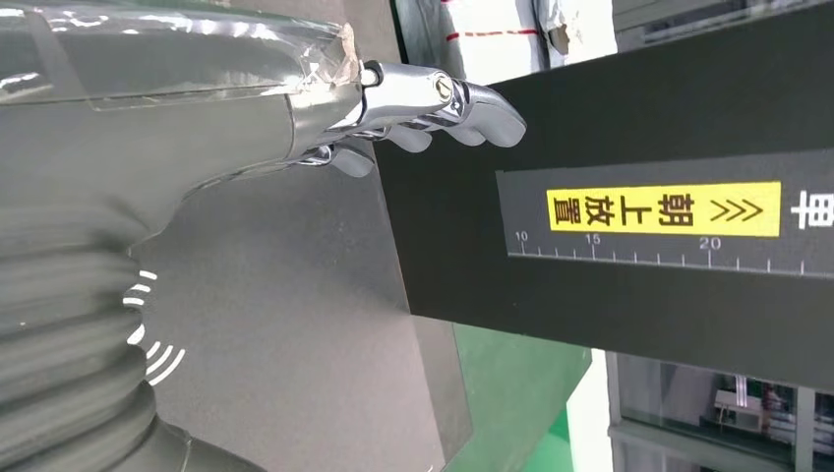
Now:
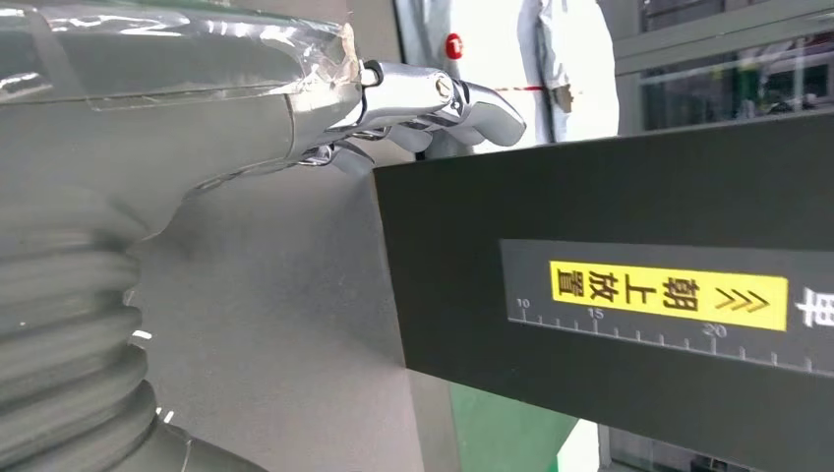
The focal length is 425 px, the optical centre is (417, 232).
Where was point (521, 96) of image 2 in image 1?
[516, 40]
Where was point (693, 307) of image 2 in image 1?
[688, 222]
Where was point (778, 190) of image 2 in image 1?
[772, 91]
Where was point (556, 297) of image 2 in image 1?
[553, 227]
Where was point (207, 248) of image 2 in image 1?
[204, 190]
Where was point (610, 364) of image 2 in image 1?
[608, 288]
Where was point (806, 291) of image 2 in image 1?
[801, 193]
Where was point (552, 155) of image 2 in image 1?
[546, 81]
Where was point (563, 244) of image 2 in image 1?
[558, 172]
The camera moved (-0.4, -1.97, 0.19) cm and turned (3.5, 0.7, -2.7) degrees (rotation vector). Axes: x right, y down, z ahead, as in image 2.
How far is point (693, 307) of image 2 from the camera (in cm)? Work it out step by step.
Same point in image 1: (688, 222)
Lens distortion: small
With the camera's turn undone = (688, 222) rotated by (-3.5, -0.7, 2.7) degrees = (681, 261)
Shift in y = 261 − 307 = -46 px
Pixels from centre = 261 − 232 = 29 px
Depth = (focal length × move down − pixels from centre × move ahead) / shift = (425 × (-1.97) − 29 × 0.19) / (-46) = (-837.25 − 5.51) / (-46) = -842.76 / (-46) = 18.3 cm
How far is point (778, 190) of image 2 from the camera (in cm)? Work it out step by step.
Same point in image 1: (772, 91)
Lens distortion: small
With the camera's turn undone = (772, 91) rotated by (-3.5, -0.7, 2.7) degrees = (763, 137)
Shift in y = 137 − 190 = -53 px
Pixels from centre = 137 − 232 = -95 px
Depth = (focal length × move down − pixels from centre × move ahead) / shift = (425 × (-1.97) − (-95) × 0.19) / (-53) = (-837.25 − (-18.05)) / (-53) = -819.2 / (-53) = 15.5 cm
